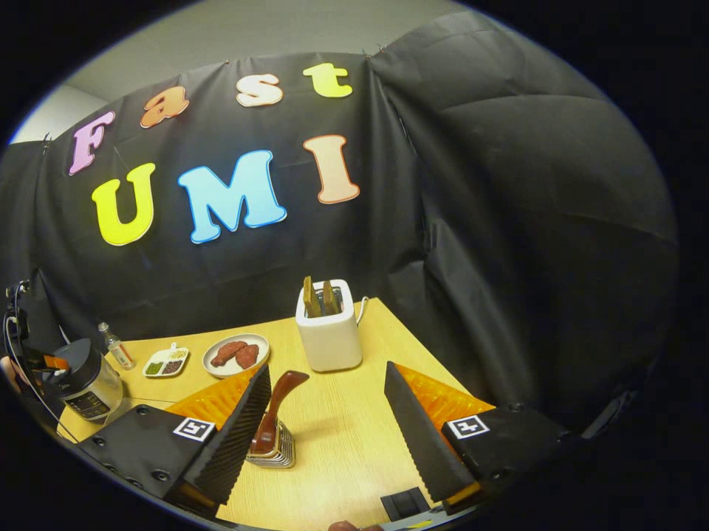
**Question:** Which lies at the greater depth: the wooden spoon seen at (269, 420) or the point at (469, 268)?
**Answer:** The point at (469, 268).

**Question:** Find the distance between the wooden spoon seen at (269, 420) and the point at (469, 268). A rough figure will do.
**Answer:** 0.80 m.

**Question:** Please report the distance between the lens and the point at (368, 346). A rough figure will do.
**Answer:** 0.56 m.

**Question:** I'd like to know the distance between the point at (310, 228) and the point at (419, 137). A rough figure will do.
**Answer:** 0.62 m.

